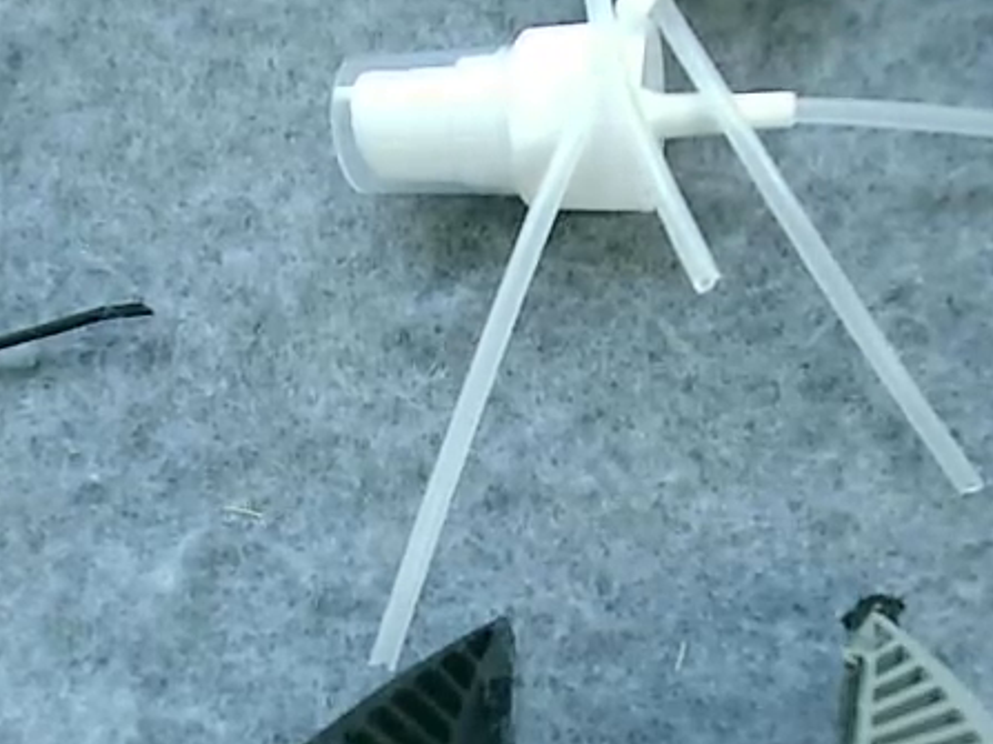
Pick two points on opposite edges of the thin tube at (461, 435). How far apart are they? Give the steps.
Actual size ≈ 7.8 cm
Edge pixels: (378, 664), (580, 111)
Apparent size = √((580 − 378)² + (664 − 111)²) = 589 px
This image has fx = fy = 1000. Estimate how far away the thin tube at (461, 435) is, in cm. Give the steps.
Depth = focal length × actual size ÷ apparent size = 1000 × 7.8 ÷ 589 = 13.2 cm
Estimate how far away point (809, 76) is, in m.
0.131
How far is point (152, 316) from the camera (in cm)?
15.2
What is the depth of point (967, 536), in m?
0.124
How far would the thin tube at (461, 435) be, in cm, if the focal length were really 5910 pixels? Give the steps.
Depth = focal length × actual size ÷ apparent size = 5910 × 7.8 ÷ 589 = 78.3 cm
